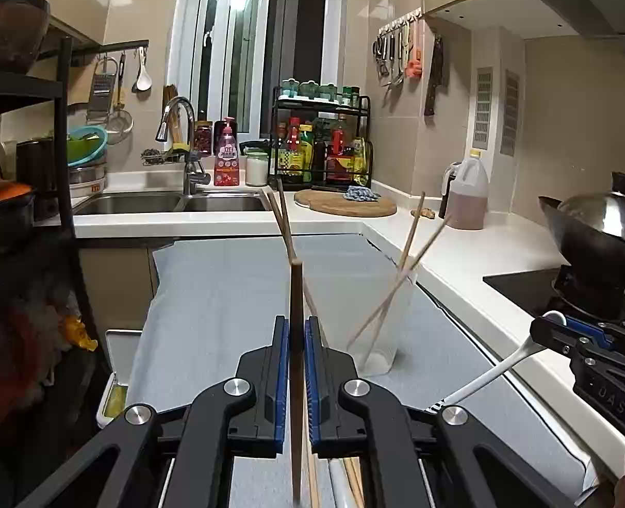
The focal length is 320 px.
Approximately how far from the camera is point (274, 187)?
4.109ft

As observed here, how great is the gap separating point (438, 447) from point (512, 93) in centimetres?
118.5

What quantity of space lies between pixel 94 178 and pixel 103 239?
0.493 m

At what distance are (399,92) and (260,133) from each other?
0.663 m

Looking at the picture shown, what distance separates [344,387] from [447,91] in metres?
1.130

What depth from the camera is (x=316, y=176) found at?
1.305 m

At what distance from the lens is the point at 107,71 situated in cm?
98.3

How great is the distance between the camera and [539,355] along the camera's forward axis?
343 mm

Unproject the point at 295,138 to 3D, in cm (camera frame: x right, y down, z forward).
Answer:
(-6.4, -44.4, 116.7)

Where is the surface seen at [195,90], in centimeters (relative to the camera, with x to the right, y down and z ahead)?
(-53.6, -75.5, 125.2)

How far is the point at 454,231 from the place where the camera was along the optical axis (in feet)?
2.935

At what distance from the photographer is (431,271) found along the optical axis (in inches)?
23.53

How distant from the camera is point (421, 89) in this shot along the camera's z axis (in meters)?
0.913

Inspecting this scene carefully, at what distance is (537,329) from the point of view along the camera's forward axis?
6.88 inches

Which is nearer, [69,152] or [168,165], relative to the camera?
[69,152]

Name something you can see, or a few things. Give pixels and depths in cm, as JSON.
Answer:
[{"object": "grey mat", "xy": [204, 302], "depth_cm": 52.4}]

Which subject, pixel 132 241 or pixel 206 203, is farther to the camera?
pixel 206 203

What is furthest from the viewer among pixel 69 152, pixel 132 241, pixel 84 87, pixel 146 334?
pixel 84 87
